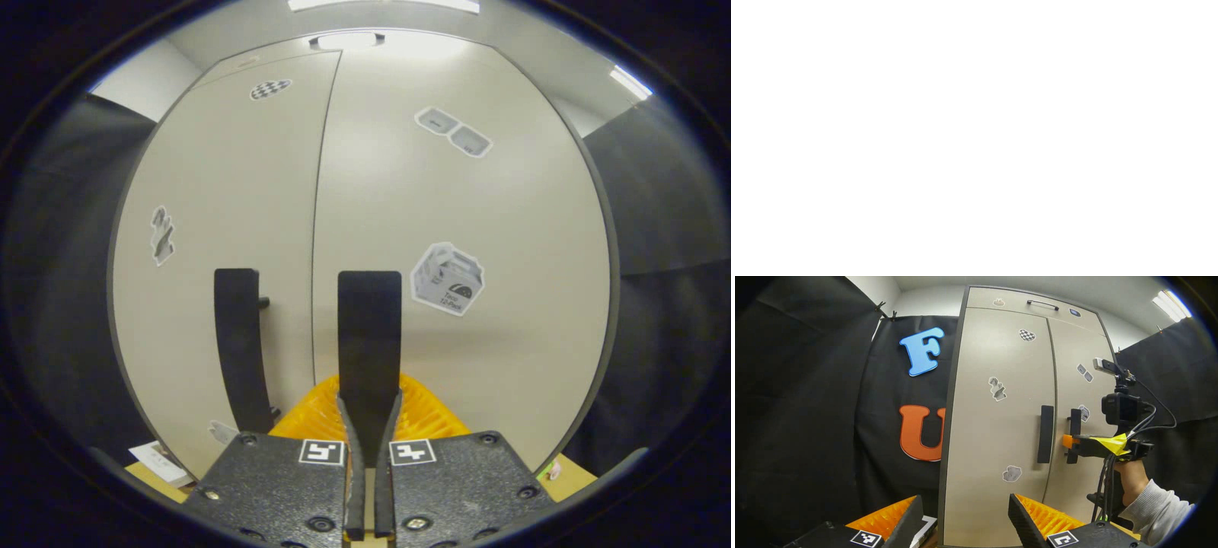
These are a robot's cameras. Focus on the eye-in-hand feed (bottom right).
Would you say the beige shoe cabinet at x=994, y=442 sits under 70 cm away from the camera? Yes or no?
Yes.

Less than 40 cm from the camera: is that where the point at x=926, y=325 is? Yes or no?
No.

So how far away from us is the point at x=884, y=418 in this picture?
~78.5 cm.

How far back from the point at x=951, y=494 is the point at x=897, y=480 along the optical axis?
~39.1 cm.

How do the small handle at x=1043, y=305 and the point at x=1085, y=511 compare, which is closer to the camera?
The point at x=1085, y=511.

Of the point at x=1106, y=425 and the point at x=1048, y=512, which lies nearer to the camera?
The point at x=1048, y=512.

